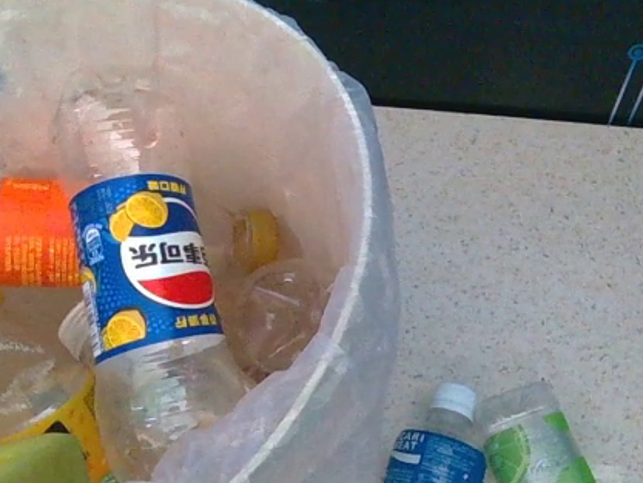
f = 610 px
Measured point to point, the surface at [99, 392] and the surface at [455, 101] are 0.46m apart.
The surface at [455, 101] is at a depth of 0.60m.
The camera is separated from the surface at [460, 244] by 0.53m.
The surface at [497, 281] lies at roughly 0.50m from the camera.
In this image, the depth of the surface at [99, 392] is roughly 0.27m.
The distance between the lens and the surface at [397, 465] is 0.39m.
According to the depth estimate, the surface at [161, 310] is 0.26m from the camera.
